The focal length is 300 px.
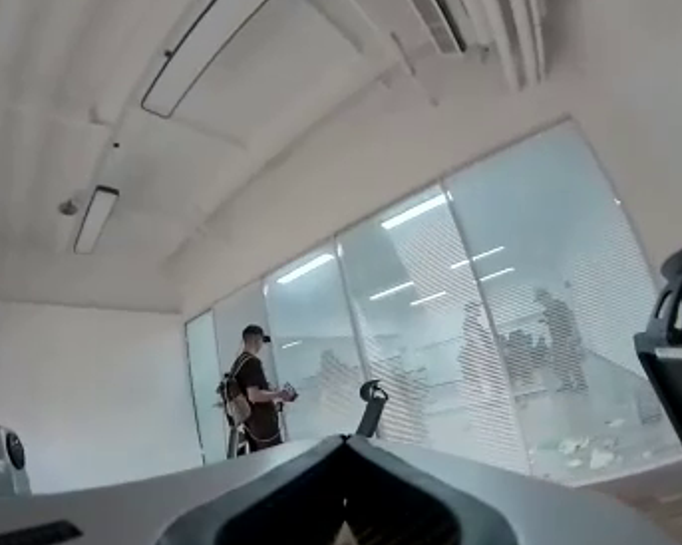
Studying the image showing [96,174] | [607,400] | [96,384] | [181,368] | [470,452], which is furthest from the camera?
[181,368]

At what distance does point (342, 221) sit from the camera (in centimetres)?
279.5

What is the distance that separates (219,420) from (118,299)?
7.148 feet

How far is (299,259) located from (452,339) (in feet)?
5.715

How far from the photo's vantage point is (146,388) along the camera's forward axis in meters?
3.456

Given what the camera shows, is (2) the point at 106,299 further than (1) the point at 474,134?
Yes

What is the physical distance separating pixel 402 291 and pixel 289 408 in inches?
67.98

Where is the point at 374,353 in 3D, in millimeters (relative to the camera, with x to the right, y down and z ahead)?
(283, 679, 2458)

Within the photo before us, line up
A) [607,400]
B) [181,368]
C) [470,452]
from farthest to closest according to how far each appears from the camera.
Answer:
[181,368] → [470,452] → [607,400]

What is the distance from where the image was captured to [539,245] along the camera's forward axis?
1.813 metres

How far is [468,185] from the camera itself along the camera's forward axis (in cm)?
217.4

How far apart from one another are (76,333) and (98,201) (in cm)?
203.8

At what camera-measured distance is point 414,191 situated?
2.418m

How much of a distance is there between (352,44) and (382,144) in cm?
89.6

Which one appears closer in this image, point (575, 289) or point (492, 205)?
point (575, 289)

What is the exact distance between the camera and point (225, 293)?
144.52 inches

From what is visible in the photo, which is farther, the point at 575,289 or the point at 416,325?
the point at 416,325

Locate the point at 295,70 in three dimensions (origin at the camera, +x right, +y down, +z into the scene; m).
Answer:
(-0.393, -1.711, 2.277)

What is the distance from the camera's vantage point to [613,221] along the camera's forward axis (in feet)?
5.034

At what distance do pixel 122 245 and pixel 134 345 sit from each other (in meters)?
1.428

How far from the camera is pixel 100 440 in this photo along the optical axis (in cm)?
275.0

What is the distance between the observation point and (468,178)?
218.4cm

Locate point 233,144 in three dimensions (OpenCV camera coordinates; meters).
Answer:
(-1.095, -1.311, 2.860)
